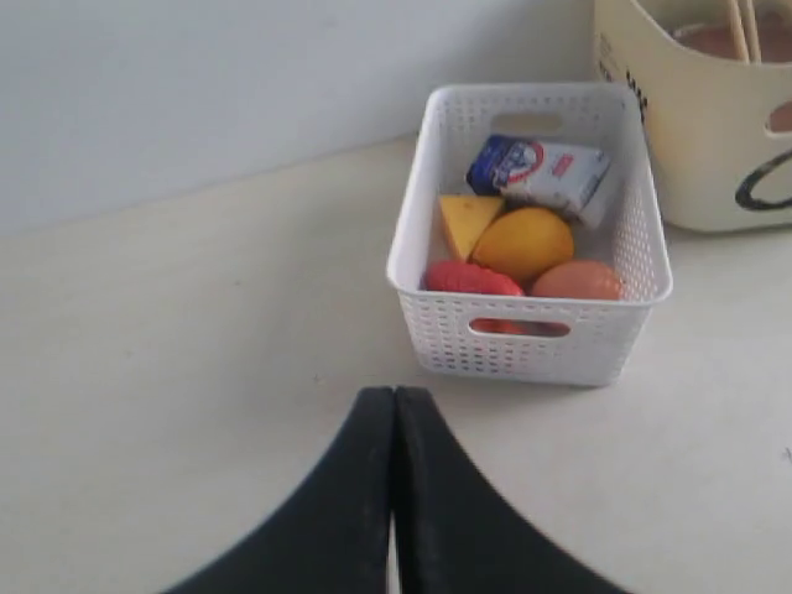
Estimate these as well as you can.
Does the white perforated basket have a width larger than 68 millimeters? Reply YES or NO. YES.
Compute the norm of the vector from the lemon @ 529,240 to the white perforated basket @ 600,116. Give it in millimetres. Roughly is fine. 124
